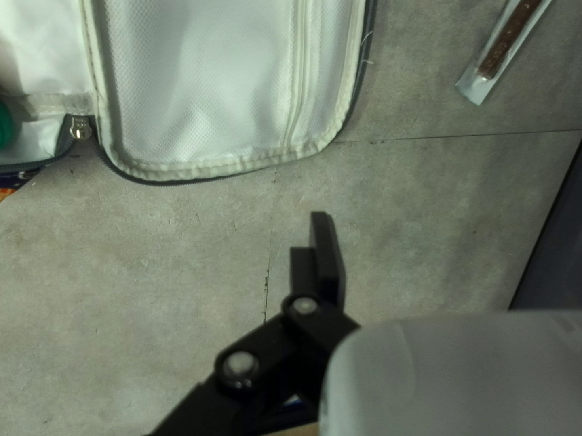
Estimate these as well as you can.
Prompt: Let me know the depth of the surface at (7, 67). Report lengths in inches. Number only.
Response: 8.0

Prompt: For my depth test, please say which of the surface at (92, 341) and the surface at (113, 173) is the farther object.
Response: surface at (92, 341)

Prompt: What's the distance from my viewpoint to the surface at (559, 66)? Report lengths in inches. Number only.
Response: 14.8

